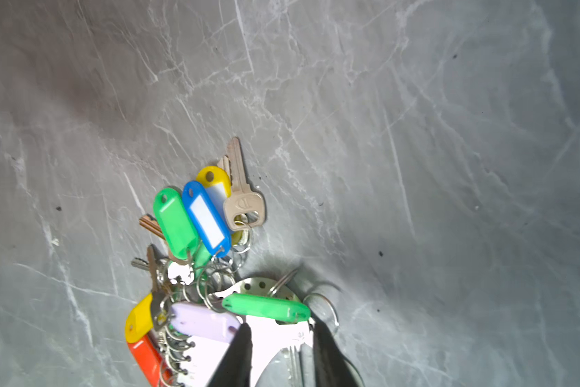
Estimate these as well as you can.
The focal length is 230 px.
Question: From the camera's view, does the yellow tag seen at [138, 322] sit left or right of the gripper?
[A] left
[B] right
Answer: [A]

Question: Compared to the green-tagged key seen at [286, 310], is the yellow tag more to the left or to the right in this photo?
[A] right
[B] left
Answer: [B]

